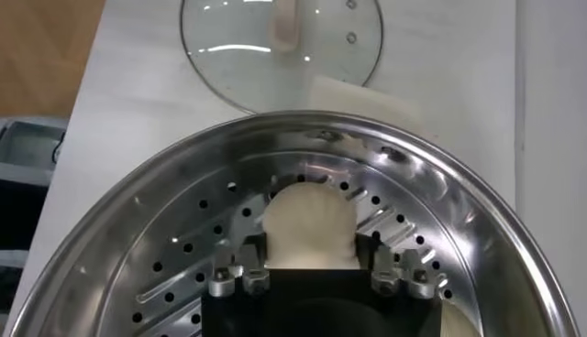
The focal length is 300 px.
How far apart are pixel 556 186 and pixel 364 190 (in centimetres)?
36.5

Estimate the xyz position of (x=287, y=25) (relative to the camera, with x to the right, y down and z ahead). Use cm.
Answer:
(-1.2, -18.7, 38.6)

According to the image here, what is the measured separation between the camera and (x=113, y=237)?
0.19 m

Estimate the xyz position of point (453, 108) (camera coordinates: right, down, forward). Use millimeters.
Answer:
(225, -88, 429)

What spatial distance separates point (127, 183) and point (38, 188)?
83.6cm

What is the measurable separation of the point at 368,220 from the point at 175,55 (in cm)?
34.0

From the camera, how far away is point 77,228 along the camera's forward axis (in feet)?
0.51

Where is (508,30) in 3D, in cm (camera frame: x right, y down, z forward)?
(32.9, -21.7, 46.3)

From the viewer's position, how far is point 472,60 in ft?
1.47

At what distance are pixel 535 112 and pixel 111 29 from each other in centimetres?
61.0

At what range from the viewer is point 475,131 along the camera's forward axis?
42.6 cm

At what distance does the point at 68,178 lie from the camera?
14.33 inches

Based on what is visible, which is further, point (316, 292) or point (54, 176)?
point (54, 176)

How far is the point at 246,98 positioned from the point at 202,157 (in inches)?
7.97

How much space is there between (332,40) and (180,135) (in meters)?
0.25

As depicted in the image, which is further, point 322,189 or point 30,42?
point 30,42

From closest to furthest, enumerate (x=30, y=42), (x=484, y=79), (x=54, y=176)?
(x=54, y=176), (x=484, y=79), (x=30, y=42)

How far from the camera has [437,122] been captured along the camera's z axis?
1.386 ft

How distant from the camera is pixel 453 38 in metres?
0.45

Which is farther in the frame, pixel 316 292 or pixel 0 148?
pixel 0 148

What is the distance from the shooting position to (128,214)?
0.21 meters

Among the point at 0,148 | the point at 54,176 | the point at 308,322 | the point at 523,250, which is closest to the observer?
the point at 308,322

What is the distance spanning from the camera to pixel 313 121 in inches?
7.75
